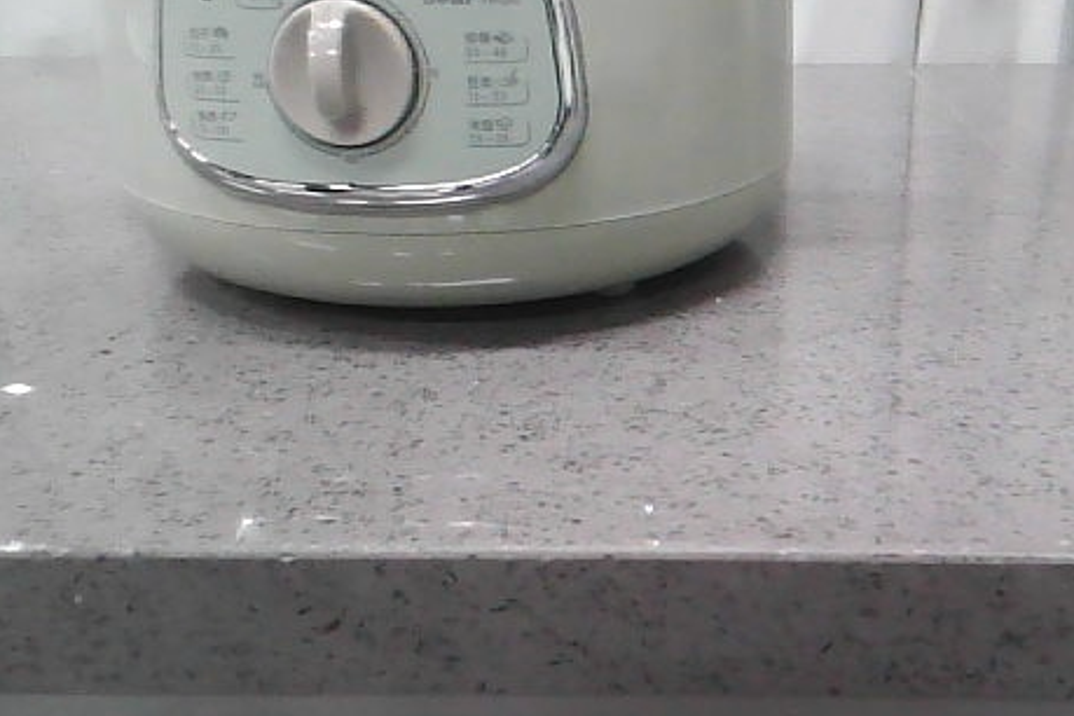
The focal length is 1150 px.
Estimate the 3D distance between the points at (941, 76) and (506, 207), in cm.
58.4
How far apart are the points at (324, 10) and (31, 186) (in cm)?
68.7
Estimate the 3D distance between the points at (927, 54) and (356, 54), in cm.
61.2
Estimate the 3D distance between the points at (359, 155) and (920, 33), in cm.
60.8
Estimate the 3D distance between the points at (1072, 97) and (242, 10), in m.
0.708
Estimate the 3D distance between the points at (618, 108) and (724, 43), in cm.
4.5
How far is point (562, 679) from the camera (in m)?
0.264
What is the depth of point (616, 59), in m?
0.330
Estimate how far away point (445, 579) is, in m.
0.254
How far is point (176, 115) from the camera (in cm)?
32.7
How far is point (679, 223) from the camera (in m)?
0.362
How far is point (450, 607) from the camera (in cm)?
25.7
